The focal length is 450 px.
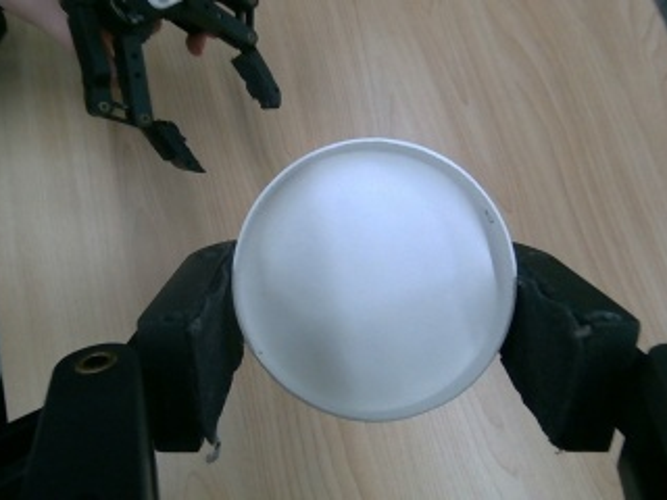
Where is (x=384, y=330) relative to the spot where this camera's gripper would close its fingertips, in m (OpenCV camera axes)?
(0.002, 0.009, -0.026)

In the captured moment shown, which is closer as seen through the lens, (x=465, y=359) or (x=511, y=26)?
(x=465, y=359)

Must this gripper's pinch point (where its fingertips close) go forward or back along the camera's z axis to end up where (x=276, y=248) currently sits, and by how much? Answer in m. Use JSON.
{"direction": "back", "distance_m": 0.024}

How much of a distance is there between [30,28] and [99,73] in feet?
0.772

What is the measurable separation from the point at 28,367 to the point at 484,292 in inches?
14.67

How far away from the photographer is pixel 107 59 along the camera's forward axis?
9.60 inches

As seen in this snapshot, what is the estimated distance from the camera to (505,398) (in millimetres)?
332

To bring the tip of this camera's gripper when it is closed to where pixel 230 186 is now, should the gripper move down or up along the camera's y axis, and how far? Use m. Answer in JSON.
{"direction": "up", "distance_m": 0.058}

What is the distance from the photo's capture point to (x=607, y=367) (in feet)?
0.228

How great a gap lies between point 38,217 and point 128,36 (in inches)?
7.66

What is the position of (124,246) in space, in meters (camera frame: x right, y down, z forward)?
(-0.166, -0.003, 0.357)

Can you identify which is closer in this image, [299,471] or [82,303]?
[299,471]

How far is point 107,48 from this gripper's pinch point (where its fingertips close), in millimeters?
220

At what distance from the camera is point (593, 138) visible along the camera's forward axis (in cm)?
37.1

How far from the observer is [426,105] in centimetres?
37.9

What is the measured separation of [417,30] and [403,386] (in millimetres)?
382

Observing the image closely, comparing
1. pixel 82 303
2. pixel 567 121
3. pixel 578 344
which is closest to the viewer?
pixel 578 344

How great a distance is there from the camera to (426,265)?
0.088 m

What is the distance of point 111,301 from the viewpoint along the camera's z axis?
34.9 cm

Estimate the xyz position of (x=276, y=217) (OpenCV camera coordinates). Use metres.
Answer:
(-0.011, -0.006, 0.089)

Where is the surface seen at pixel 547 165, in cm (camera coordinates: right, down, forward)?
(17.3, -6.8, 36.7)

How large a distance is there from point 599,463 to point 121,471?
1.208ft

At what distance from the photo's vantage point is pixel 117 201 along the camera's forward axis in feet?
1.196

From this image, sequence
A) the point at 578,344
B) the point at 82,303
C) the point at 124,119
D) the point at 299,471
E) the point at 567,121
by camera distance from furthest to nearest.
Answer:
the point at 567,121 > the point at 82,303 > the point at 299,471 > the point at 124,119 > the point at 578,344

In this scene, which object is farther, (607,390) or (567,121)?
(567,121)

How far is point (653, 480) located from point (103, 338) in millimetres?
358

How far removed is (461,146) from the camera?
371 millimetres
